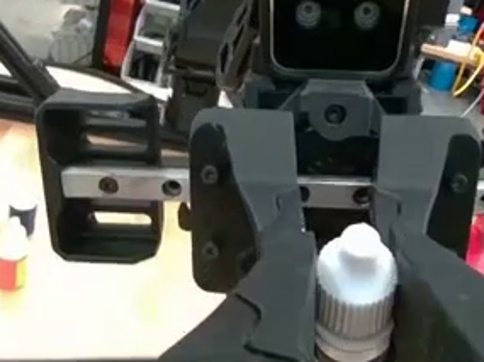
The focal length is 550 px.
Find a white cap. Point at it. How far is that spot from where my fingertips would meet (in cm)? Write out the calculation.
Where the fingertips would meet: pixel (350, 245), depth ≈ 10.9 cm
White cap: pixel (12, 243), depth ≈ 34.9 cm
Forward = object depth − fingertip depth = 34.9 − 10.9 = 24.0 cm
Right of the fingertips ≈ -19.2 cm
Down from the fingertips ≈ 4.0 cm
Total distance = √(forward² + right² + down²) = √(24.0² + (-19.2)² + 4.0²) = 31.0 cm
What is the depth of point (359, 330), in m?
0.09
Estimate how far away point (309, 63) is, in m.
0.19
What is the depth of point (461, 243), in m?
0.17
